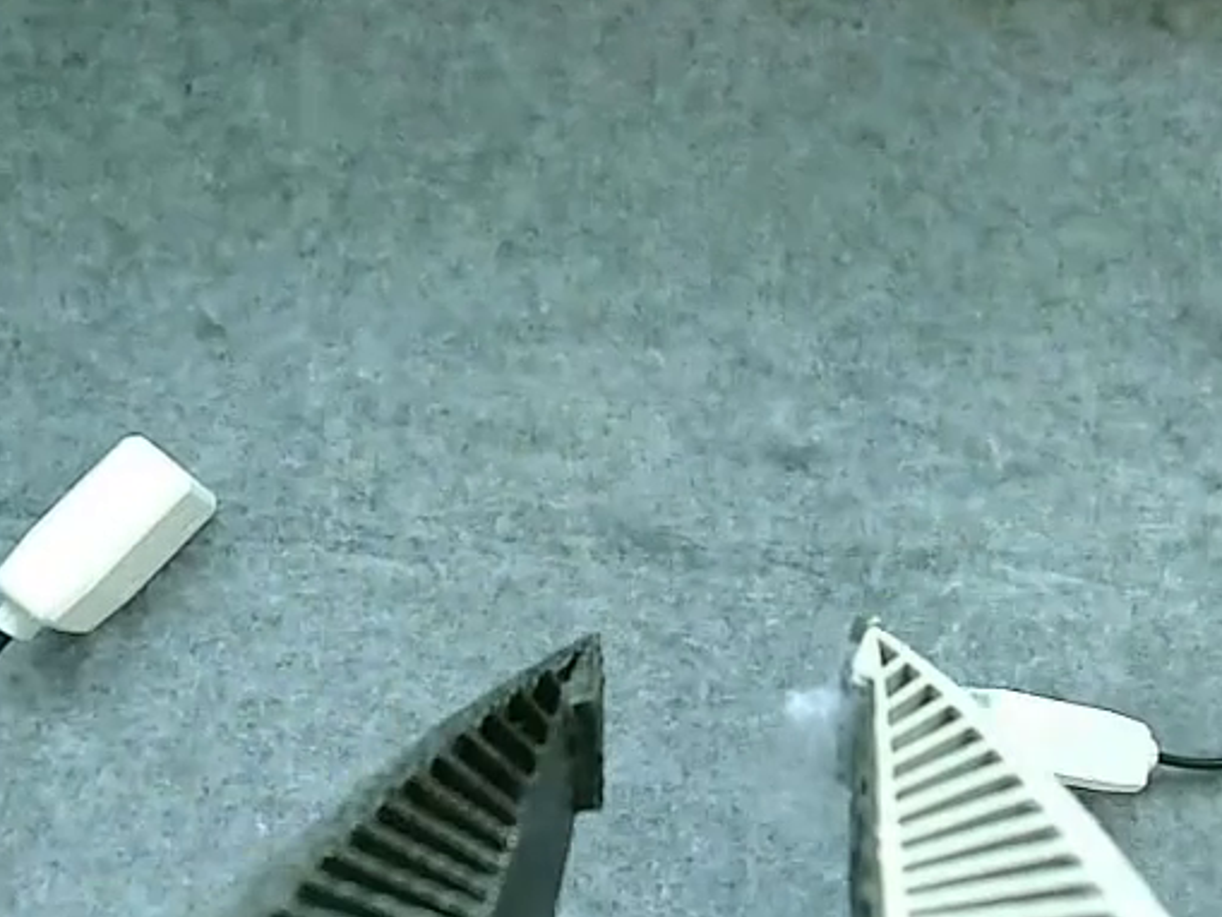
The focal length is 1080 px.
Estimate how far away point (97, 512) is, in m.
0.260
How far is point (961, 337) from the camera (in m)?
0.329
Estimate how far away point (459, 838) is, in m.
0.098
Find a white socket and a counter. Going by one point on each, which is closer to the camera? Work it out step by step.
White socket: pixel (106, 534), depth ≈ 25.9 cm
Counter: pixel (695, 229), depth ≈ 32.6 cm
Comparison: 25.9 < 32.6
Closer to the camera: white socket
